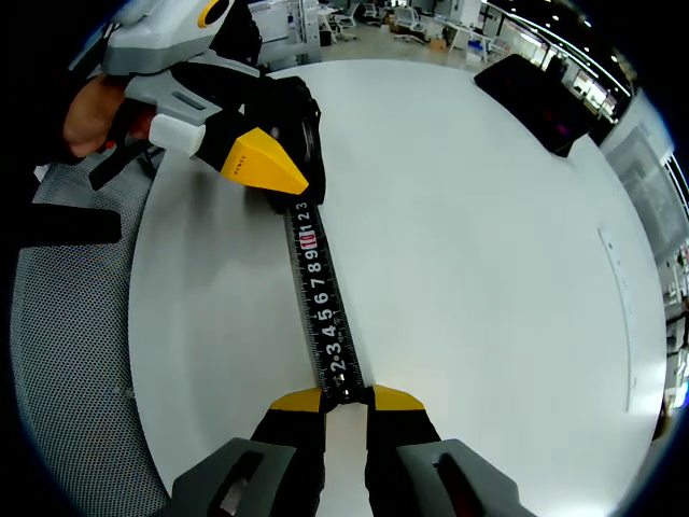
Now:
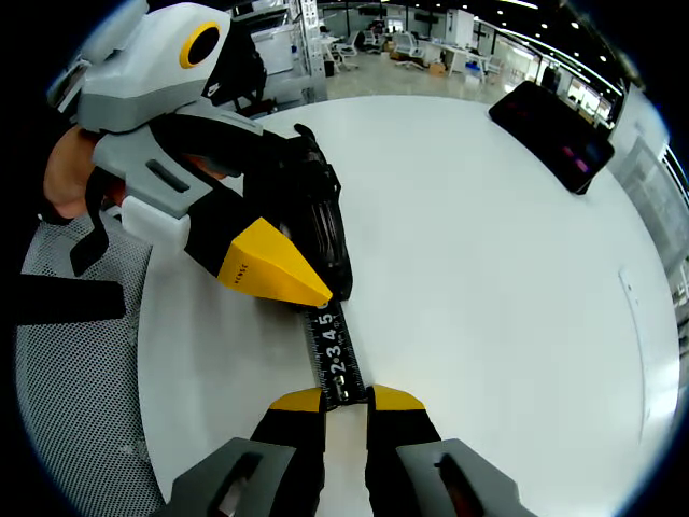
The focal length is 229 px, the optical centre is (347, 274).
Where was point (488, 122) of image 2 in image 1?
[473, 87]
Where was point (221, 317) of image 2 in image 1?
[214, 229]
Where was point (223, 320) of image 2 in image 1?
[216, 231]
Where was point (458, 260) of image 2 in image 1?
[430, 183]
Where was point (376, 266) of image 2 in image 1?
[356, 183]
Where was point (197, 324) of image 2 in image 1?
[191, 239]
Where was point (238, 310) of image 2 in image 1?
[231, 222]
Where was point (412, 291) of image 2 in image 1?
[388, 203]
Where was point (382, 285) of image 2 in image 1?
[361, 197]
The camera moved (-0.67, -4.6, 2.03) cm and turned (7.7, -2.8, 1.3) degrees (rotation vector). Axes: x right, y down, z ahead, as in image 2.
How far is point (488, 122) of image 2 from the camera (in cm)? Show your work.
Match in image 1: (473, 87)
Lens distortion: too large to triangulate
Estimated depth ≈ 28.5 cm
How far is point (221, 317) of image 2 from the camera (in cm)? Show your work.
Match in image 1: (214, 229)
Lens distortion: too large to triangulate
Estimated depth ≈ 15.7 cm
